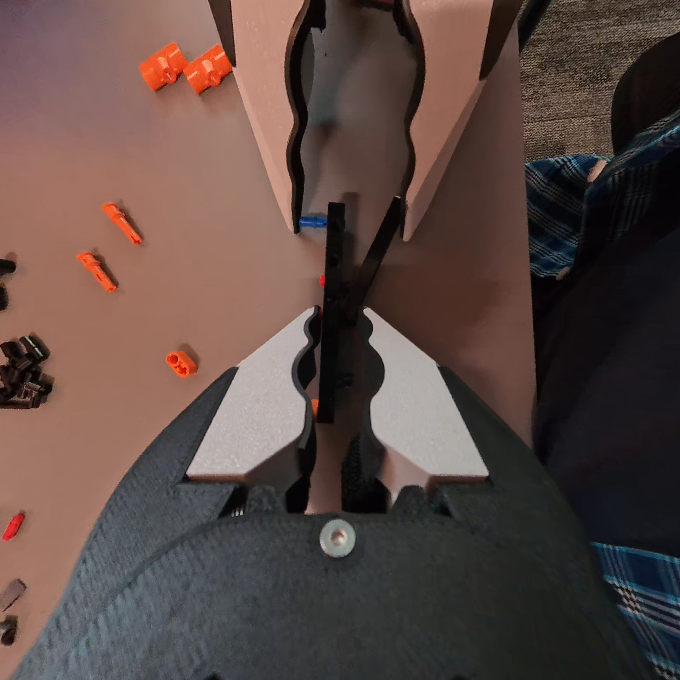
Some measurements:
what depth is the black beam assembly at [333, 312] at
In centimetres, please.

13.5

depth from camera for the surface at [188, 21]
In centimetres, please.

15.5

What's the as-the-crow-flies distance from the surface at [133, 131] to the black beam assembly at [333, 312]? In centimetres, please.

15.4

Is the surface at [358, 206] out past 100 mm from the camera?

yes

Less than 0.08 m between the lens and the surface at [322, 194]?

no

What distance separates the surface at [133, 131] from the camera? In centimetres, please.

15.9

